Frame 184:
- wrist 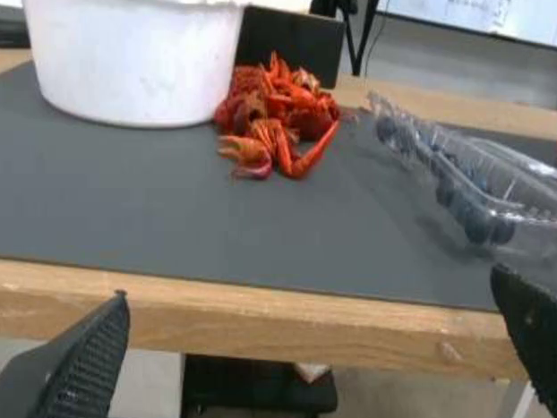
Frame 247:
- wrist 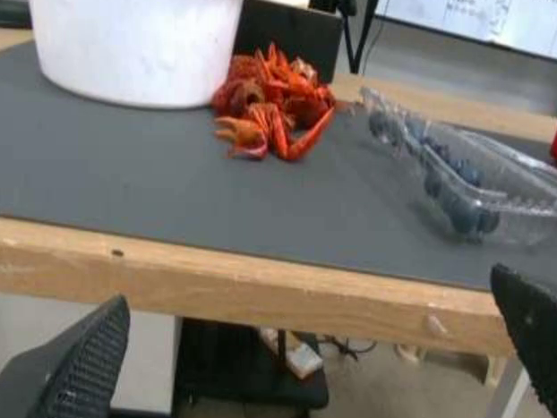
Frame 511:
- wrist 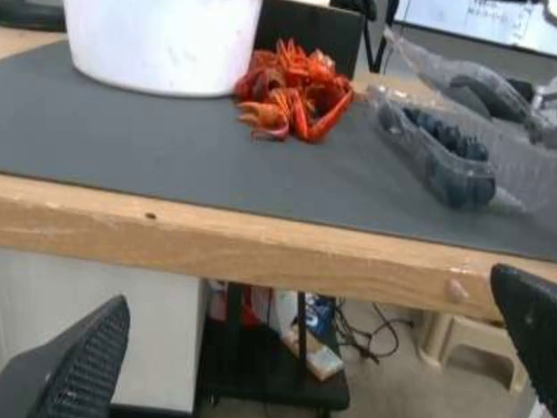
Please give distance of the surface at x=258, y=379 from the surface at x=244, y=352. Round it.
The distance is about 0.10 meters.
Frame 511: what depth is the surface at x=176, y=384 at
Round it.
Approximately 1.11 meters.
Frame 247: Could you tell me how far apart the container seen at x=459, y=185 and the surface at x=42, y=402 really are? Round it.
About 0.29 meters.
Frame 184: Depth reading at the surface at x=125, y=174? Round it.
Roughly 0.33 meters from the viewpoint.
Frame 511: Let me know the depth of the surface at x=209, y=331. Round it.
The camera is 1.34 meters from the surface at x=209, y=331.
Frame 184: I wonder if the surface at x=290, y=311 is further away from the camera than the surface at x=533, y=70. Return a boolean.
false
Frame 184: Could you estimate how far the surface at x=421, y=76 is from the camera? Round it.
I'd say 2.80 meters.
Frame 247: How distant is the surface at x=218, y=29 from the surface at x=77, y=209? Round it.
roughly 0.23 meters
